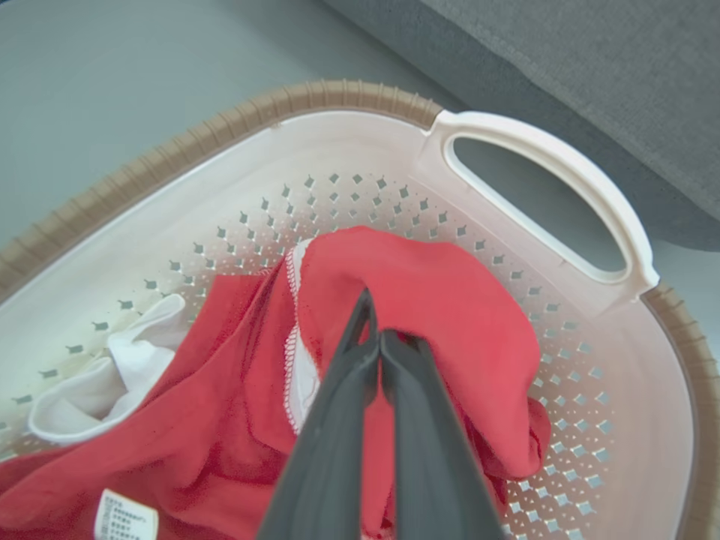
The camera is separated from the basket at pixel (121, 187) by 131 mm.
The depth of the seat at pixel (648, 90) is 182 mm.
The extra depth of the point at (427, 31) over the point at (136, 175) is 121 mm.
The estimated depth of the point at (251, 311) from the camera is 183 mm.
